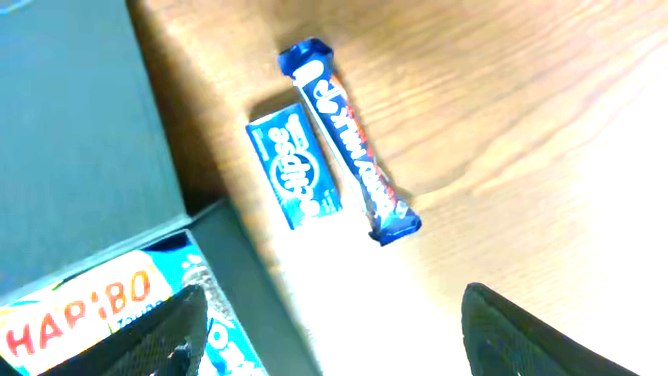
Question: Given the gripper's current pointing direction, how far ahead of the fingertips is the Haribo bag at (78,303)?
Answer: 106 millimeters

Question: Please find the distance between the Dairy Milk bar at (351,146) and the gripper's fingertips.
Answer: 135 millimeters

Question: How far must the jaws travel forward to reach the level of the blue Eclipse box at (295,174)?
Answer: 134 millimeters

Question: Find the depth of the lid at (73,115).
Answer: 190 millimeters

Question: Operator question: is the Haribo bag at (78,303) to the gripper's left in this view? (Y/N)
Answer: Y

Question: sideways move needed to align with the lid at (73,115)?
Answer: 147 millimeters to the left

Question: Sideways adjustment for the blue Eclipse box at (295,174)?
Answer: 24 millimeters to the left

